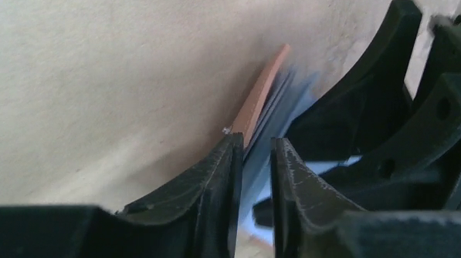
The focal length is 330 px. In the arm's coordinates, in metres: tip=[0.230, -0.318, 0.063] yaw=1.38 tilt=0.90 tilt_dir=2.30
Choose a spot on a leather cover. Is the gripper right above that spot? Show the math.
Leather cover: at (245, 123)
Going straight down, the gripper lands at: (202, 118)
Offset right in the image ≈ 0.018 m
Offset up in the image ≈ -0.003 m
Image right, in the arm's axes = (cos(yaw), sin(yaw)) = (cos(1.38), sin(1.38)) = (0.190, 0.982)
Image up, in the arm's axes = (-sin(yaw), cos(yaw)) = (-0.982, 0.190)
Move = offset right · image right + offset up · image up = 0.018 · (0.190, 0.982) + (-0.003) · (-0.982, 0.190) = (0.006, 0.017) m
New position = tip + move = (0.230, -0.318) + (0.006, 0.017) = (0.236, -0.301) m
Length of the move = √(0.006² + 0.017²) = 0.018 m
Lined up (within 0.02 m)? 0.018 < 0.02, so yes
